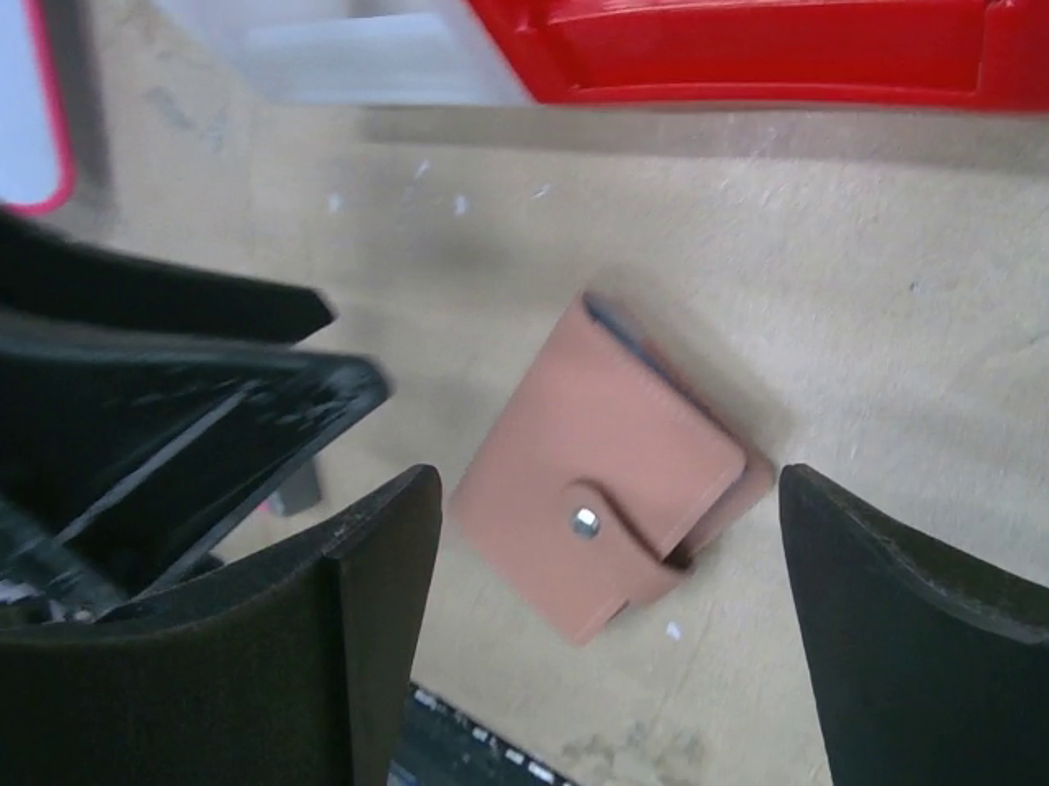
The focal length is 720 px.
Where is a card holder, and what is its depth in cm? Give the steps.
Position in the image: (610, 478)
Opposite edges: (514, 394), (687, 568)
Size in pixels = √((687 − 514)² + (568 − 394)²) = 245 px
Actual size ≈ 7.9 cm
Distance = focal length × actual size ÷ size in pixels = 720 × 7.9 ÷ 245 = 23.2 cm
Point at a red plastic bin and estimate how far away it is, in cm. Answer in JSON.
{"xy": [908, 53], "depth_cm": 12.6}
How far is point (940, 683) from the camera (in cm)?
7.9
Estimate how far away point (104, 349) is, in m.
0.148
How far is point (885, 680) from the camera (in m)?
0.095
